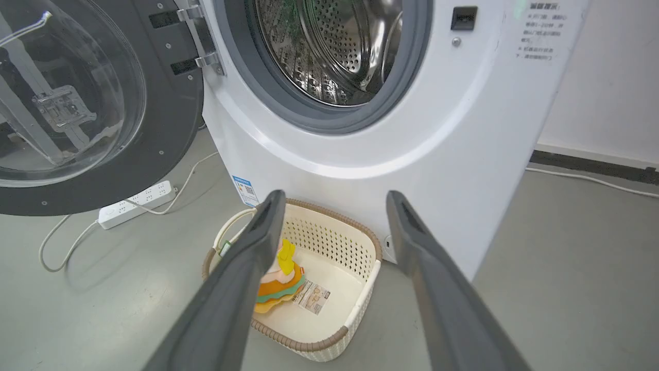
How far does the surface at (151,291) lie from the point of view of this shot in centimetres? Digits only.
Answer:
60.4
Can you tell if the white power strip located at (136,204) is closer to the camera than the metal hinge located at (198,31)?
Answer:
no
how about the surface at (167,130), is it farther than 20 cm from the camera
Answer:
yes
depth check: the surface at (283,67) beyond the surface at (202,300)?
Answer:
yes
